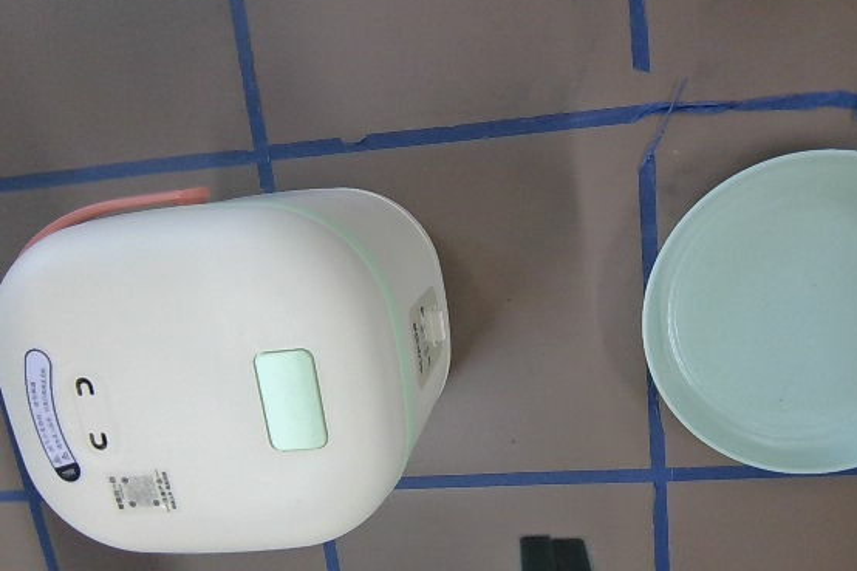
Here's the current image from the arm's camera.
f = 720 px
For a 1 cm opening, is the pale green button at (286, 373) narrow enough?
nope
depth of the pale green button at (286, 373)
29.8 cm
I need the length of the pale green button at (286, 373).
4.3 cm
